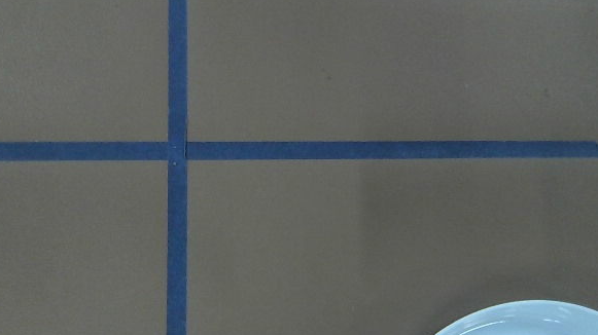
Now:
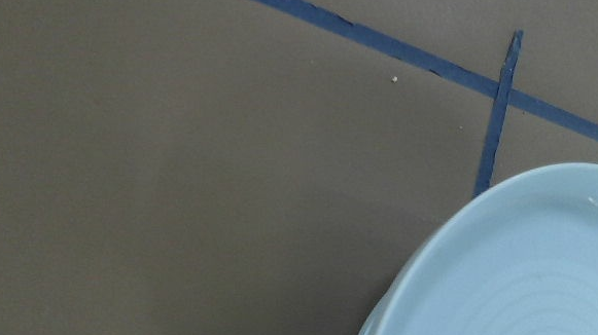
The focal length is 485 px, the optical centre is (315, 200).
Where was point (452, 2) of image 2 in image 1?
out of view
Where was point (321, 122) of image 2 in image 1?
out of view
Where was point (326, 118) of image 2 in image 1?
out of view
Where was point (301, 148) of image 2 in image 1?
out of view
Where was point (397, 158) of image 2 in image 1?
out of view
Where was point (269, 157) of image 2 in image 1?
out of view
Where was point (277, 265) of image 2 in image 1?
out of view
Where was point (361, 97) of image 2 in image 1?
out of view
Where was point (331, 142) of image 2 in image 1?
out of view
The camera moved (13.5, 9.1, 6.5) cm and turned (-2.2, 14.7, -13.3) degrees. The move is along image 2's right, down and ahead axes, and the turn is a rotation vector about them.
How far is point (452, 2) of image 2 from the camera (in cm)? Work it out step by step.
Same point in image 1: out of view, so can't triangulate
Estimated depth ≈ 27.9 cm
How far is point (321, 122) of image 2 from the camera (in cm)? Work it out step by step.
Same point in image 1: out of view, so can't triangulate
Estimated depth ≈ 25.0 cm
